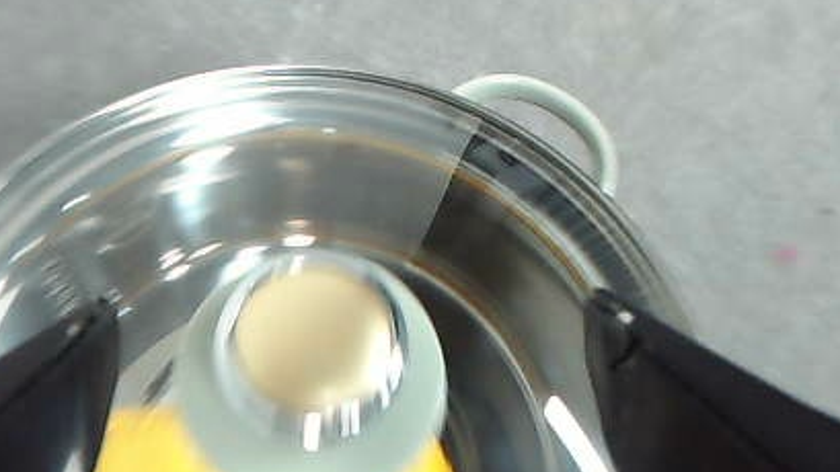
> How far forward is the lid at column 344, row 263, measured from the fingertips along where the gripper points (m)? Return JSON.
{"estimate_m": 0.091}
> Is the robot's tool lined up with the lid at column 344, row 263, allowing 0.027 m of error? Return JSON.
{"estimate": false}
